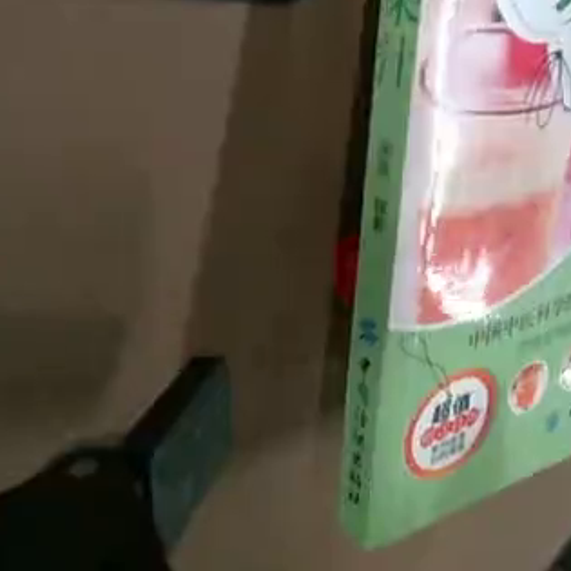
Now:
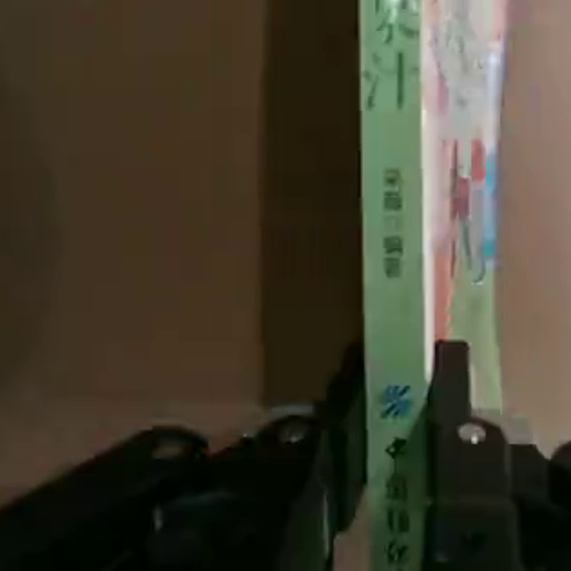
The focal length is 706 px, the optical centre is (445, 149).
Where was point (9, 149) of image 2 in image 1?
out of view
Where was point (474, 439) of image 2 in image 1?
on the gripper
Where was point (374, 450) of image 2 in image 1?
moved
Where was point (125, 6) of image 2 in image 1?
out of view
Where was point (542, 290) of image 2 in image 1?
out of view
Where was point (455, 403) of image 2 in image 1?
on the gripper
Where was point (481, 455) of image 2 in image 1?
on the gripper
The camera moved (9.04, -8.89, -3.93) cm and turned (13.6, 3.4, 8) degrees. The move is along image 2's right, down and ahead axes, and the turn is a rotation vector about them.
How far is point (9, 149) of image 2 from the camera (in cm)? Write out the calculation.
Same point in image 1: out of view, so can't triangulate
Depth ≈ 18.3 cm
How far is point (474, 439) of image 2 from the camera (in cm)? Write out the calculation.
Same point in image 1: it moves with the camera, so can't triangulate
Depth ≈ 10.7 cm
